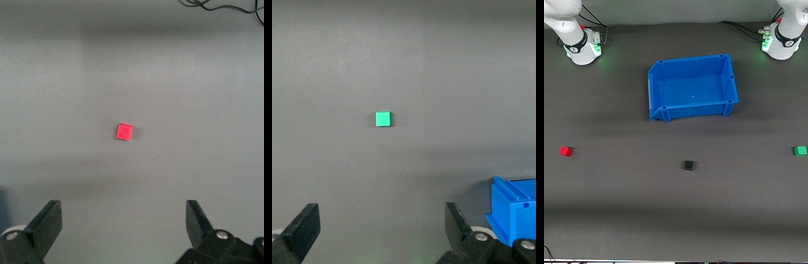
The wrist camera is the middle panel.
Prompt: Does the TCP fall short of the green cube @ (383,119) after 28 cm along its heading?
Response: yes

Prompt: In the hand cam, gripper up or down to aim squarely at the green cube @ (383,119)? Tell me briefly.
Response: Move up in the image.

